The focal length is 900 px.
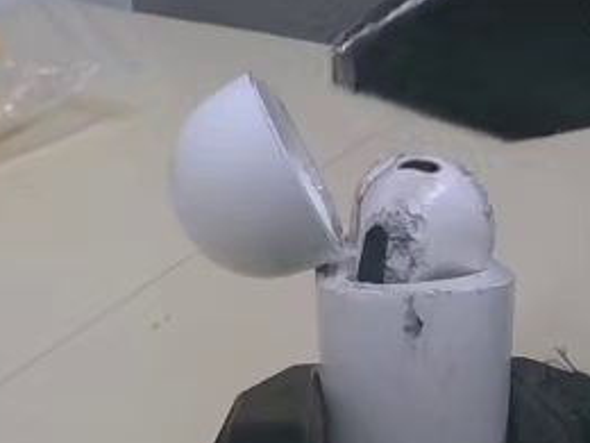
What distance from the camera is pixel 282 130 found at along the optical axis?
89 mm

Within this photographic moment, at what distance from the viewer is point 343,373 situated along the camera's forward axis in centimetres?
8.3

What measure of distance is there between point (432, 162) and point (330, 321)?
1.9cm

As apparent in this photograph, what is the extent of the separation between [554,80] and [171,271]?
0.937 feet

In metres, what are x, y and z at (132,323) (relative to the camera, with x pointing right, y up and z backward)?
(-0.061, -0.039, -0.342)

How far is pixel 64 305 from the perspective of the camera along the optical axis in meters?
0.356

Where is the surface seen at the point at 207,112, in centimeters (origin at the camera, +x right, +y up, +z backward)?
(-0.8, 1.0, -8.8)

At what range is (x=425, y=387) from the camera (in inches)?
3.06

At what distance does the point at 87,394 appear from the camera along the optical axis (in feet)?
0.988

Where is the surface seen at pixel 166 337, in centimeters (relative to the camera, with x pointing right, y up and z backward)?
(-4.7, -4.3, -33.3)

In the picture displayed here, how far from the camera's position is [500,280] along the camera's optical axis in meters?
0.084

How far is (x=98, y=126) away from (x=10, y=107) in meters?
0.054

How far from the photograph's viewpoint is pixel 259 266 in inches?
3.53

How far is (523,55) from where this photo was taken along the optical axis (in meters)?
0.107

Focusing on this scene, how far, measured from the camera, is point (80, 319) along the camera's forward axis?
0.346 m
